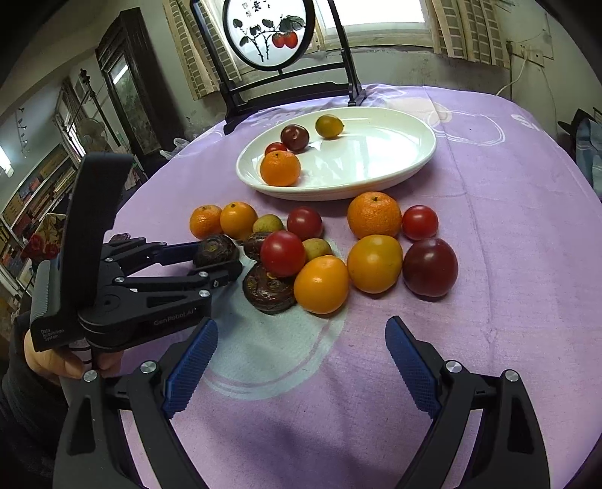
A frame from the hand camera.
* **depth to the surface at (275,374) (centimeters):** 13.5
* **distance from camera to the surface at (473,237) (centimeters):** 15.4
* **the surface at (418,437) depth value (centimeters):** 8.5
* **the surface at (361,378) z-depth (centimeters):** 12.0
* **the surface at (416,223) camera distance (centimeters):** 16.2
